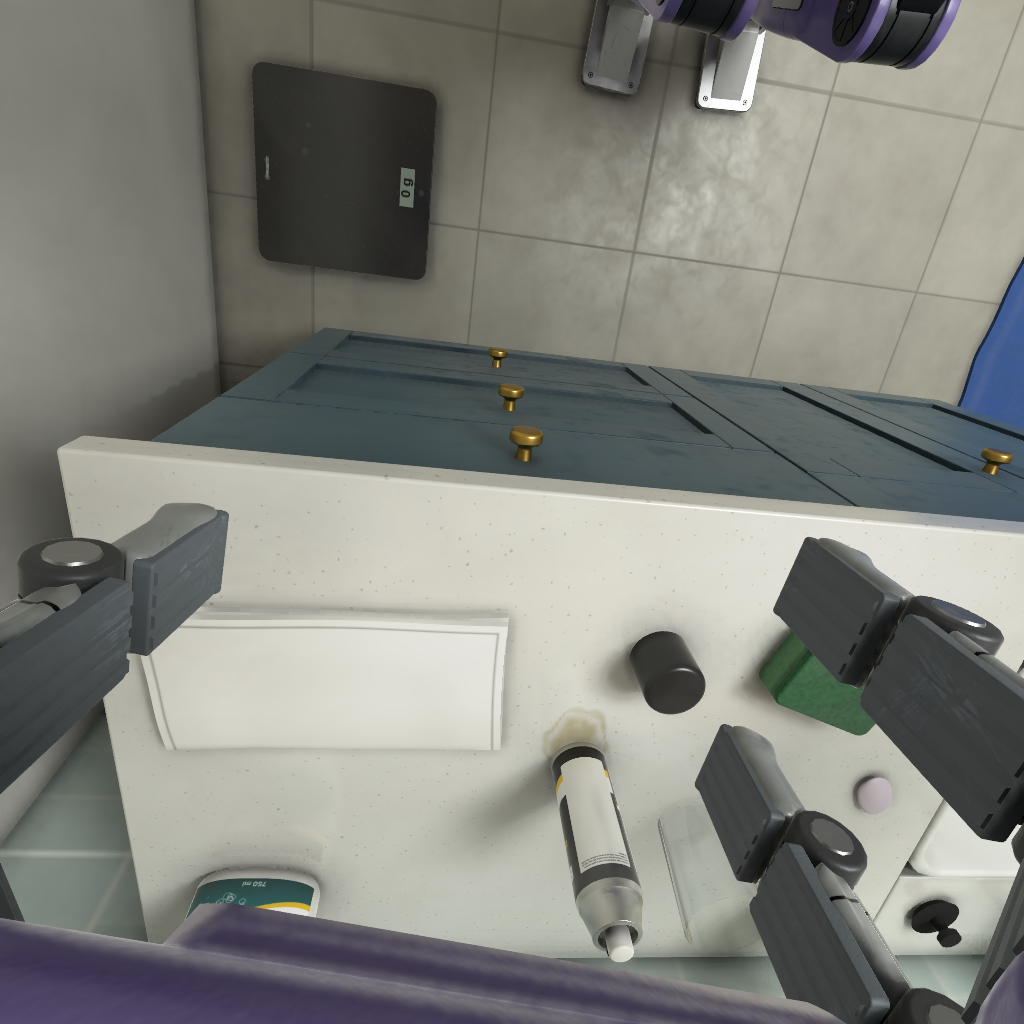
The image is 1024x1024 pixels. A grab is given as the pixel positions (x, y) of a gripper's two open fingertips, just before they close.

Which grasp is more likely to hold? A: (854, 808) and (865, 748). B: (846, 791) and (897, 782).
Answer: B

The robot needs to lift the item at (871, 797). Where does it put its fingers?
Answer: [[842, 804], [902, 778]]

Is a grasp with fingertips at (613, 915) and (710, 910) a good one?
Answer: No

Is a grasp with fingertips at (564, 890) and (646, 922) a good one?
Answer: Yes

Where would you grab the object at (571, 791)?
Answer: [[562, 912], [657, 892]]

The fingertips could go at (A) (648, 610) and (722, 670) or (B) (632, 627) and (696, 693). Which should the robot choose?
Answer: B

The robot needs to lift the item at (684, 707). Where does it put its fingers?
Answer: [[622, 680], [703, 645]]

